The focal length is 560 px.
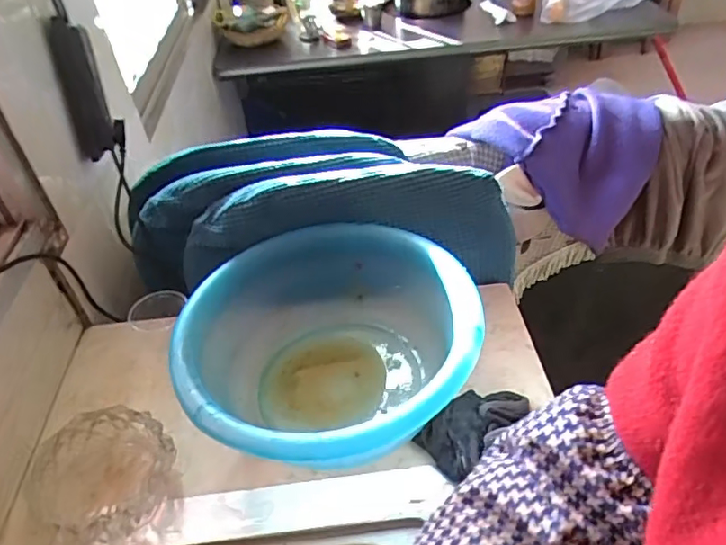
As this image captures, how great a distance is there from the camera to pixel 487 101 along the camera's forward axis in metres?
2.332

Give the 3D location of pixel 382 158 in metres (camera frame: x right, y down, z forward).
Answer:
(0.025, -0.145, 0.716)

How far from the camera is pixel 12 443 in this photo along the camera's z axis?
0.572 meters

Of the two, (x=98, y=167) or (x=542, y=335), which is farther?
(x=542, y=335)

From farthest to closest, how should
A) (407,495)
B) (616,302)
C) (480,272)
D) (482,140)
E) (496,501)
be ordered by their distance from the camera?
1. (616,302)
2. (482,140)
3. (480,272)
4. (407,495)
5. (496,501)

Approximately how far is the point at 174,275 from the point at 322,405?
0.314 meters

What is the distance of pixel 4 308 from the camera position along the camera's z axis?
0.610 metres

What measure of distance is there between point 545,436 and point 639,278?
86.3 centimetres

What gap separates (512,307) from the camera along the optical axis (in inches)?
28.77

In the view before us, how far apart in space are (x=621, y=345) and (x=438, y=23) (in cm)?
130.9

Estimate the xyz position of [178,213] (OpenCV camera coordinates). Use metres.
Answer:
(-0.233, -0.075, 0.712)

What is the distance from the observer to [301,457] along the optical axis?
46.9 centimetres

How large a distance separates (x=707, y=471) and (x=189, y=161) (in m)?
0.712

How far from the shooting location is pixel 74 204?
876mm

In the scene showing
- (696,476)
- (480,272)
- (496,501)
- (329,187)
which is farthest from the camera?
(480,272)

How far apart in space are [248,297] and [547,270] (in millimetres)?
579

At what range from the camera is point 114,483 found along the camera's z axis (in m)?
0.590

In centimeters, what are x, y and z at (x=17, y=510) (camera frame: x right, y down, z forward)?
(-34.0, 23.4, 55.4)

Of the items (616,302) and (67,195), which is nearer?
(67,195)

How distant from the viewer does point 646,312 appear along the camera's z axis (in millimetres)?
1138

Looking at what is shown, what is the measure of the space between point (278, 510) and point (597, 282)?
753 mm

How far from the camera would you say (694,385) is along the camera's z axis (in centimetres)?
22.2
